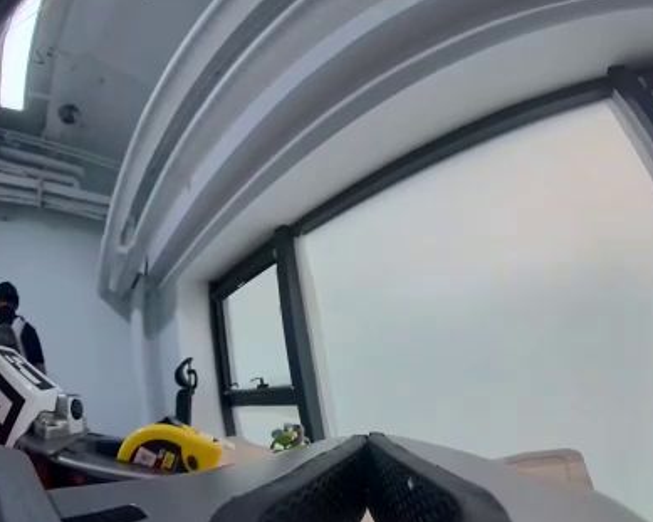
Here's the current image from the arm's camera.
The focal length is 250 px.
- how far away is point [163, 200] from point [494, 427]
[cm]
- 187.1 centimetres
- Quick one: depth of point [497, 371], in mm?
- Close to 670 millimetres.
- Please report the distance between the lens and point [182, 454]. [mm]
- That's 143 millimetres.
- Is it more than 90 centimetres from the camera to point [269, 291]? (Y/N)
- Y
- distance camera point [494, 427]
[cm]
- 62.3 centimetres from the camera.
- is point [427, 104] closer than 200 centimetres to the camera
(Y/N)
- Y
